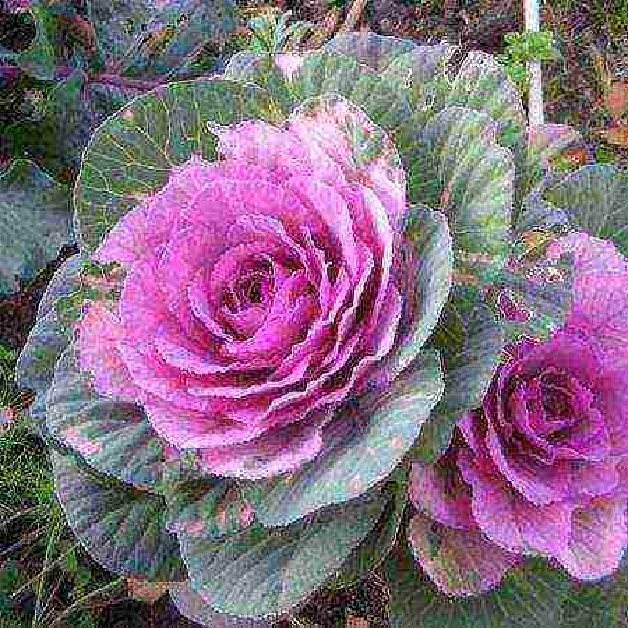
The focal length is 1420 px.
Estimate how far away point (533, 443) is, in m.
0.858
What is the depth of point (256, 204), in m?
0.780
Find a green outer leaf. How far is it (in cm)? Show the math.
Pixel: (155, 145)
Endpoints: (74, 215), (239, 83)
Span in pixels = √((239 − 74)² + (215 − 83)²) = 211 px
Actual span ≈ 12.6 cm
Distance = focal length × actual span ÷ span in pixels = 1420 × 12.6 ÷ 211 = 84.8 cm
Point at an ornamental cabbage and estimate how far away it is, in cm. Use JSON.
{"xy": [564, 429], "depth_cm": 87.4}
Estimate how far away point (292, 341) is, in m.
0.762
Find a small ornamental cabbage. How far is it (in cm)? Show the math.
Pixel: (258, 295)
Endpoints: (163, 440), (367, 122)
Span in pixels = √((367 − 163)² + (440 − 122)²) = 378 px
Actual span ≈ 20.6 cm
Distance = focal length × actual span ÷ span in pixels = 1420 × 20.6 ÷ 378 = 77.4 cm
